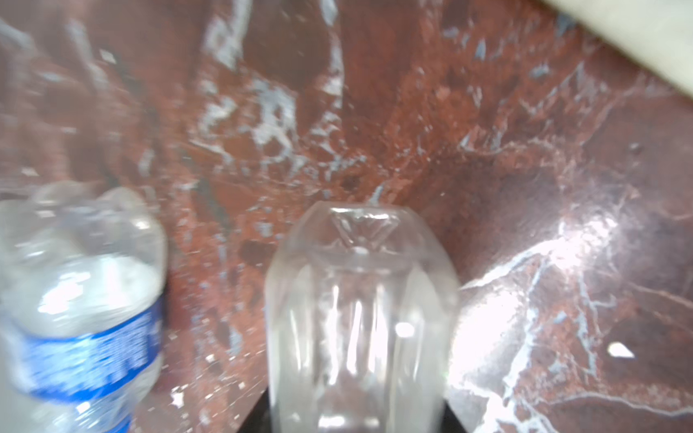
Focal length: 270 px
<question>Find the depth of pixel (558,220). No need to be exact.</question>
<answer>approximately 4 inches</answer>
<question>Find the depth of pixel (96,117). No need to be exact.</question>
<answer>approximately 6 inches</answer>
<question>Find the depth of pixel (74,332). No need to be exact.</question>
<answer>approximately 4 inches</answer>
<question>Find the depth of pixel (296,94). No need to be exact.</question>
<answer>approximately 4 inches</answer>
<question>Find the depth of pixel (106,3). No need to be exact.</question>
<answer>approximately 5 inches</answer>
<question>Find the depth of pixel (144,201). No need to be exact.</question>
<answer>approximately 6 inches</answer>
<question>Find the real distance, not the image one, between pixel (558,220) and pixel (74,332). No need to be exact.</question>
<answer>approximately 8 inches</answer>
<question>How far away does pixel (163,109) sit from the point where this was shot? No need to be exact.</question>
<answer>approximately 5 inches</answer>
